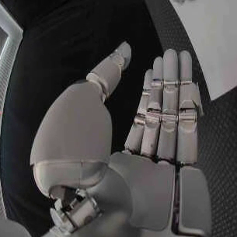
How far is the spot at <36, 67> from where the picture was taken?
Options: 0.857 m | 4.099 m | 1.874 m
0.857 m
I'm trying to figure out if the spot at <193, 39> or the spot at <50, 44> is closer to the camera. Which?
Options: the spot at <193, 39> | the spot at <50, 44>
the spot at <193, 39>
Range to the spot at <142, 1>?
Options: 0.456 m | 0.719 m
0.719 m
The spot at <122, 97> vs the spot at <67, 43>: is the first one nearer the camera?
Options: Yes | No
Yes
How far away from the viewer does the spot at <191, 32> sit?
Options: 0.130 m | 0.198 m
0.130 m
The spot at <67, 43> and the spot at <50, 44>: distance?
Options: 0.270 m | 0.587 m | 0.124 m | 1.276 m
0.270 m
